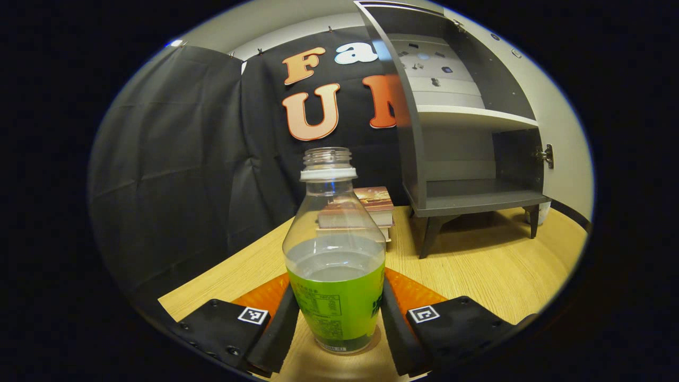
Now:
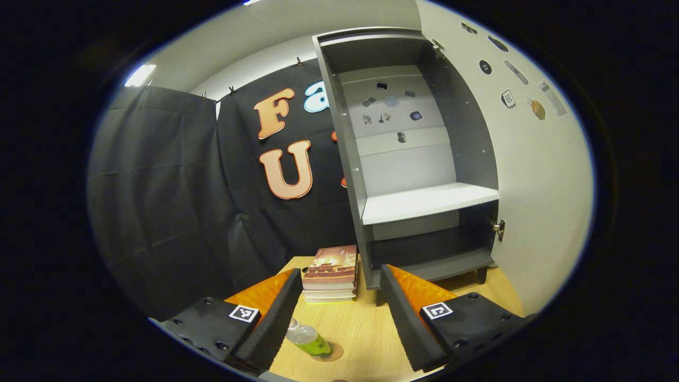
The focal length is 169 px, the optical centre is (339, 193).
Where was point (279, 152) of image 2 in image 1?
[305, 94]
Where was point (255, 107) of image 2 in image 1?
[284, 61]
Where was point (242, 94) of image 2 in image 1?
[270, 54]
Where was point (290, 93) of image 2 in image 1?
[321, 50]
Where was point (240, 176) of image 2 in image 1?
[258, 120]
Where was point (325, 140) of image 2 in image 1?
[355, 85]
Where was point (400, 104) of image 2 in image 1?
[431, 59]
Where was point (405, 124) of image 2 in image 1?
[438, 74]
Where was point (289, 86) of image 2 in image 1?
[320, 46]
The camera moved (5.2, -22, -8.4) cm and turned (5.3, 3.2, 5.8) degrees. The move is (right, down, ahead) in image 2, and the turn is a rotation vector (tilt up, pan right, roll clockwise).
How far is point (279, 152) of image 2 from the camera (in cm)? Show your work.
In image 1: (305, 94)
Lens distortion: too large to triangulate
Depth ~ 80.6 cm
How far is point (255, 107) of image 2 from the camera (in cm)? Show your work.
In image 1: (284, 61)
Lens distortion: too large to triangulate
Depth ~ 84.0 cm
